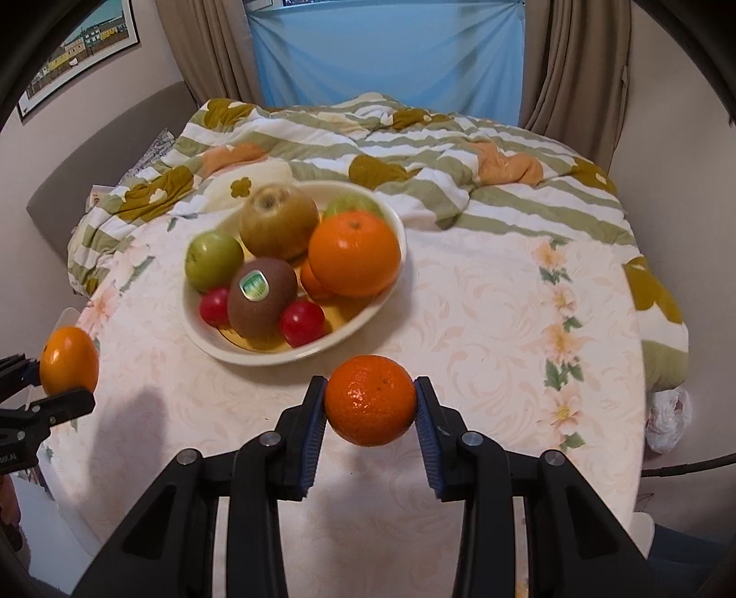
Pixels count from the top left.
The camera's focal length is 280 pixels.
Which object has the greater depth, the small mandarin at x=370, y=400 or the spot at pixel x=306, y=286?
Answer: the spot at pixel x=306, y=286
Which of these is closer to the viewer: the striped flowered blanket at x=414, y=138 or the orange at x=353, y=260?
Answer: the orange
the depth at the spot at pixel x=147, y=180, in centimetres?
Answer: 73.2 centimetres
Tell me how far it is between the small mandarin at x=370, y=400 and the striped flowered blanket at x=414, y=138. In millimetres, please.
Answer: 903 millimetres
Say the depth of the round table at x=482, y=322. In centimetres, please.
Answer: 20.4 centimetres
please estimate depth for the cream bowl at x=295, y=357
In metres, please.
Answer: 0.164 metres
